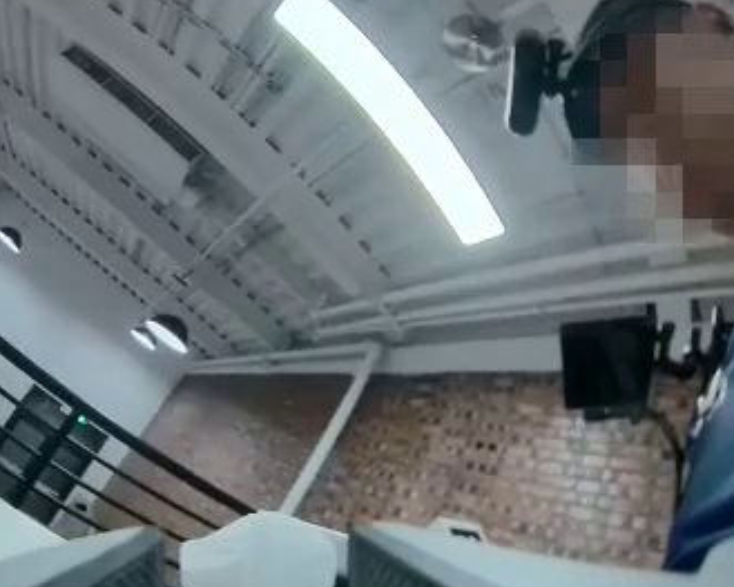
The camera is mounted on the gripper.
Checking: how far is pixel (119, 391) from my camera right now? Roughly 3.60m.
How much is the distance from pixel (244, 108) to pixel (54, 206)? Roughly 3.57m.
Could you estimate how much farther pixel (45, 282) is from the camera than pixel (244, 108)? Roughly 1.22m.
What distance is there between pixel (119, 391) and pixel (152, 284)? Roughly 1.65m.
